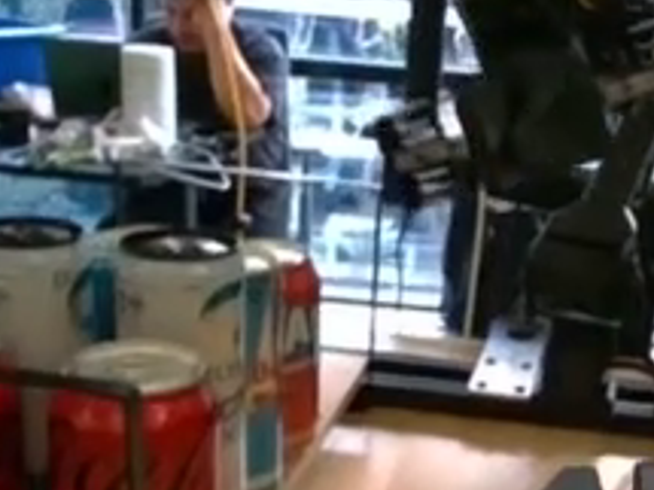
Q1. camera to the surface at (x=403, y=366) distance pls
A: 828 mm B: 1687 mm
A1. A

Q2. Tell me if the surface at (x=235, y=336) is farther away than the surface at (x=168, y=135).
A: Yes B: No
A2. B

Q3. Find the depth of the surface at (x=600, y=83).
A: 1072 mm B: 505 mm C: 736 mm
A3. B

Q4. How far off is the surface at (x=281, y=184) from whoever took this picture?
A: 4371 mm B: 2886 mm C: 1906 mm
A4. B

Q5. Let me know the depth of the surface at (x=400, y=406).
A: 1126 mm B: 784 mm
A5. B

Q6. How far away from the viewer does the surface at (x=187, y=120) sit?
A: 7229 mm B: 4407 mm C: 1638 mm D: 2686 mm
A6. D

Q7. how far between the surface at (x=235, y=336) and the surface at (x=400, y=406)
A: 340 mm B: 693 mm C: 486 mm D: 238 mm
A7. A

